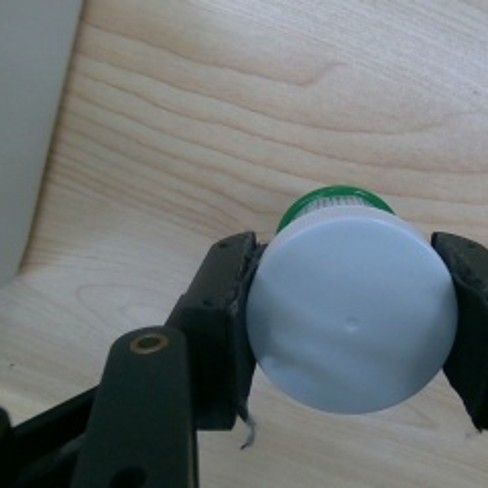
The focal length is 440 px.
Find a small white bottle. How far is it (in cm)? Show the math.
Location: (350, 310)
Edge pixels: (261, 260), (449, 354)
Apparent size = sqrt((449 - 261)^2 + (354 - 260)^2) = 210 px
Actual size: about 4.2 cm
Distance from the camera = focal length * actual size / apparent size = 440 * 4.2 / 210 = 8.8 cm
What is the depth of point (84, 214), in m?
0.19
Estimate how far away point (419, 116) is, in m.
0.17
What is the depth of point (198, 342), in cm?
7.6
